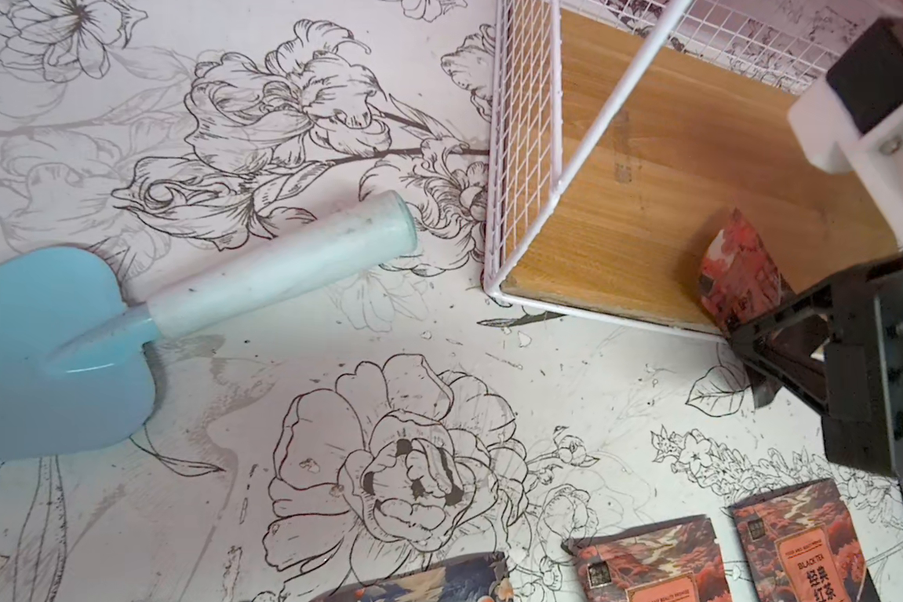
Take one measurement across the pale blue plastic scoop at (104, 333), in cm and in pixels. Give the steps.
Physical size ≈ 6.8 cm
Endpoints: (91, 253), (122, 441)
Size in the image = √((122 - 91)² + (441 - 253)²) = 191 px
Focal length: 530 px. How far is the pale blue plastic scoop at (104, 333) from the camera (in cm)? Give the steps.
Depth = focal length · physical size / size in the image = 530 · 6.8 / 191 = 18.9 cm
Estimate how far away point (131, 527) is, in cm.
18.1
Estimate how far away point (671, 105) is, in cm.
33.3
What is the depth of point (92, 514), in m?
0.178
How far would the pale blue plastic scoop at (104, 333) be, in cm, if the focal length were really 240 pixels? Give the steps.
Depth = focal length · physical size / size in the image = 240 · 6.8 / 191 = 8.5 cm
